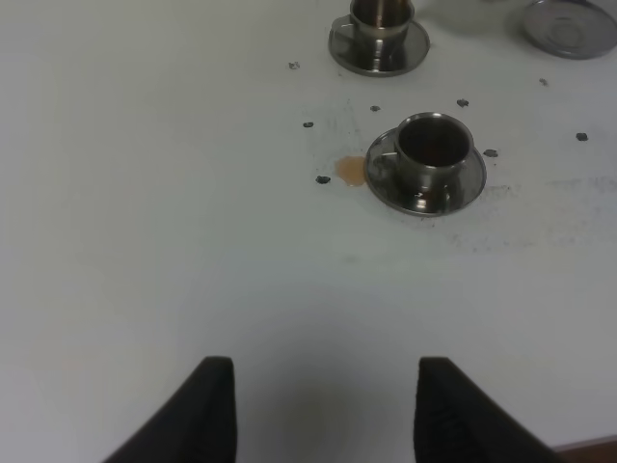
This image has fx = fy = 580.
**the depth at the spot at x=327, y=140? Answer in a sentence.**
The spot at x=327, y=140 has a depth from the camera of 48.0 centimetres.

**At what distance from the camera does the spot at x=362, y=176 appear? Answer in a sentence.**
The z-distance from the camera to the spot at x=362, y=176 is 45.8 centimetres.

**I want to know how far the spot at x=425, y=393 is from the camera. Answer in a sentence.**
From the look of it, the spot at x=425, y=393 is 11.3 centimetres from the camera.

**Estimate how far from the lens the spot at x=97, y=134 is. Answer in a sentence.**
The camera is separated from the spot at x=97, y=134 by 47.5 centimetres.

